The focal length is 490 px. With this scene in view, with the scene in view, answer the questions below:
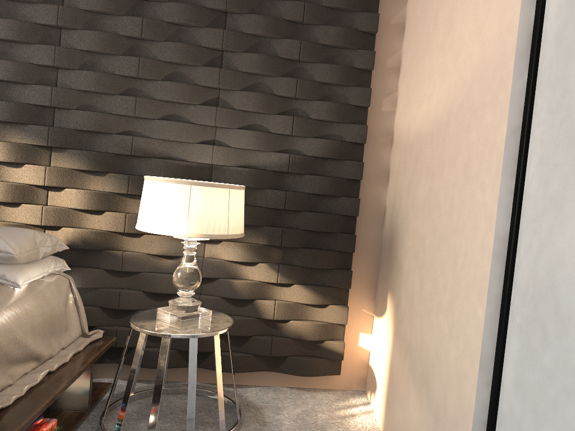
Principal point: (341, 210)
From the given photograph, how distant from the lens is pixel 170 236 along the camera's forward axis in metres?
2.59

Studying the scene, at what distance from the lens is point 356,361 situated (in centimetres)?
282

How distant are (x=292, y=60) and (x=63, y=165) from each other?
50.8 inches

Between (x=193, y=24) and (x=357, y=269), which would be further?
(x=357, y=269)

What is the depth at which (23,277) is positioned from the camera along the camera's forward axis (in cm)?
207

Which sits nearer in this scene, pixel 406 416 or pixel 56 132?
pixel 406 416

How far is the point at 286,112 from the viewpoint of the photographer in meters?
2.64

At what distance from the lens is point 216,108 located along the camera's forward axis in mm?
2557

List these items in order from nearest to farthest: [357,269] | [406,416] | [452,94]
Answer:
[452,94], [406,416], [357,269]

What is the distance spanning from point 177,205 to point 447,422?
1.28 meters

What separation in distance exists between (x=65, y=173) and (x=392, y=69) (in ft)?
5.91

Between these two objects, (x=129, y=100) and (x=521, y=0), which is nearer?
(x=521, y=0)

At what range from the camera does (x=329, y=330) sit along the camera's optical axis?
2.72 m

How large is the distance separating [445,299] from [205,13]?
1897 mm

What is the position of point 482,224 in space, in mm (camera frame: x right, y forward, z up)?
(402, 1412, -41)

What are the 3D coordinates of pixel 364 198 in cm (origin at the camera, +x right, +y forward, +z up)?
(13, 278, 7)

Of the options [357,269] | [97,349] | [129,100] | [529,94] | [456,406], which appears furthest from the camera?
[357,269]

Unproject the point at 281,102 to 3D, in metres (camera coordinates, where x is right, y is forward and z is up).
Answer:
(-0.32, 2.63, 0.58)

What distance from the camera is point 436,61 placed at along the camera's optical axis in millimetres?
2045

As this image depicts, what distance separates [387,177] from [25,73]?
192 cm

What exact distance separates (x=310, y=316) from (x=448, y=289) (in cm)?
124

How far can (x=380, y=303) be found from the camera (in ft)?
8.73

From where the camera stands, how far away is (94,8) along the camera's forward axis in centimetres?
245
